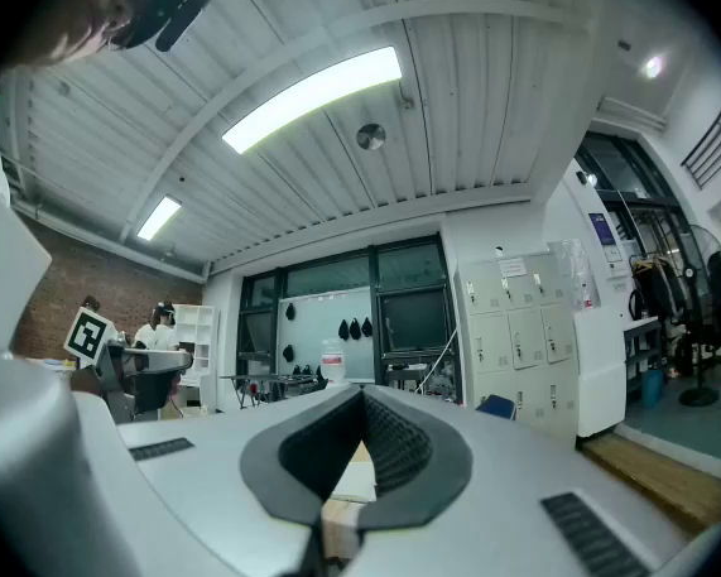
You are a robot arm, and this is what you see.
Q: How far is the point at x=336, y=307 located from the point at x=212, y=309?
A: 100 cm B: 64 cm C: 241 cm D: 155 cm
A: C
Q: Which one's further back, the point at x=248, y=342 or the point at x=267, y=230?
A: the point at x=267, y=230 B: the point at x=248, y=342
A: B
Q: So how far away from us is the point at x=336, y=307 in this picture?
A: 272 cm B: 544 cm
A: A
